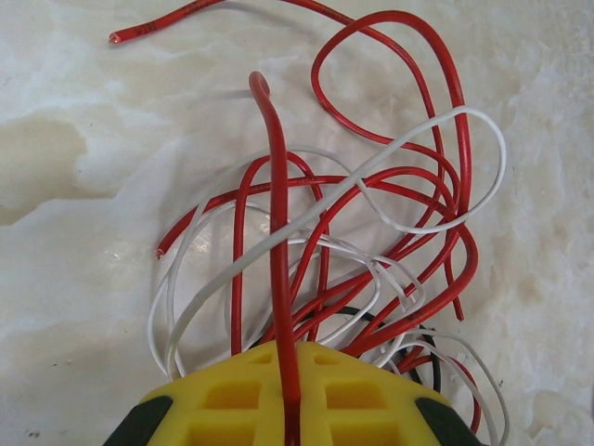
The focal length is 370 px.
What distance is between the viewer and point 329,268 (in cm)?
15.3

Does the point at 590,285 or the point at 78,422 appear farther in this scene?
the point at 590,285

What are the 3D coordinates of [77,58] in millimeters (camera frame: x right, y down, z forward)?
(-65, -51, 109)

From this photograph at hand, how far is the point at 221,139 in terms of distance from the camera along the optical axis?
0.132 m

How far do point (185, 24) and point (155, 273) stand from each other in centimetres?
8.8

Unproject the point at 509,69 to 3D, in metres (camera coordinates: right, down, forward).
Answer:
(0.154, -0.111, 0.255)

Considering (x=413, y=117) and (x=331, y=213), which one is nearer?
(x=331, y=213)

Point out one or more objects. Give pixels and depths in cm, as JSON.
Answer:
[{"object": "pale marble-patterned table", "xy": [75, 280], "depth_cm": 10.4}]

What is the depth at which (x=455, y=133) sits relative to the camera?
21.2 centimetres

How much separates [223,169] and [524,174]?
0.225 metres

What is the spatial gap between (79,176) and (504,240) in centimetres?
23.5

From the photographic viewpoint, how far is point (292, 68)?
15.2 centimetres

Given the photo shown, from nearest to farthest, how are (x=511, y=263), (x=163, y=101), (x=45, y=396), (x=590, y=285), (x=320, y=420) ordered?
1. (x=320, y=420)
2. (x=45, y=396)
3. (x=163, y=101)
4. (x=511, y=263)
5. (x=590, y=285)

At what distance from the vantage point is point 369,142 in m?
0.173

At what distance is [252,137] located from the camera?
0.139m

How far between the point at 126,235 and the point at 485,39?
25.7cm

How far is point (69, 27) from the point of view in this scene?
10.9 cm

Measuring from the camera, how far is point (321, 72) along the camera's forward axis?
0.161 meters
